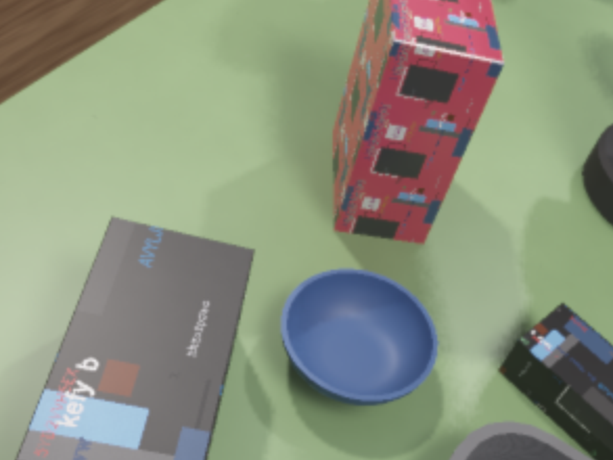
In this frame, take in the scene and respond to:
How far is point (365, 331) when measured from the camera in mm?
487

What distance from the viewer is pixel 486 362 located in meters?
0.493

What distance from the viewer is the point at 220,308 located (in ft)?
1.289

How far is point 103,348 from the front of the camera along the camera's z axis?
1.205 feet

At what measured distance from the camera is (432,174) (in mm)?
503

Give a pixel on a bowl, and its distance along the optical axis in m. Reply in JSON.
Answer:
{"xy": [358, 337], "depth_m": 0.483}

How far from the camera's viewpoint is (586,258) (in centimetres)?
57.2

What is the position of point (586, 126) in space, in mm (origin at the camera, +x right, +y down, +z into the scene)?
(228, -85, 675)

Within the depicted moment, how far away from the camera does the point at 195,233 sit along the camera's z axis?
0.519 metres

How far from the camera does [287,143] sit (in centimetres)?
58.9

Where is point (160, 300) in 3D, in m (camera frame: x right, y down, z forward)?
(-0.066, 0.032, 0.390)
